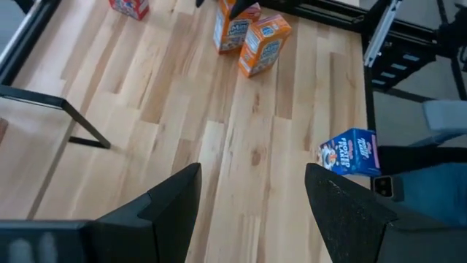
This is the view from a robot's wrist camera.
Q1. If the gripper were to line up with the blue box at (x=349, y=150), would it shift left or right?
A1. right

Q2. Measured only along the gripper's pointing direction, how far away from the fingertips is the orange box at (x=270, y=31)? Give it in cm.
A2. About 36.8 cm, forward only.

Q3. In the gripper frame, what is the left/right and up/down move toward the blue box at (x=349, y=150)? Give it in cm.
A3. Move the gripper 17.8 cm right and 10.4 cm down.

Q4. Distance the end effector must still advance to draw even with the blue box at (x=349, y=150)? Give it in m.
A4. Looks like 0.260 m.

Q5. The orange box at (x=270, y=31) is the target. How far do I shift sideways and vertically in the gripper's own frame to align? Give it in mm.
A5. You'd move 52 mm right and 83 mm up.

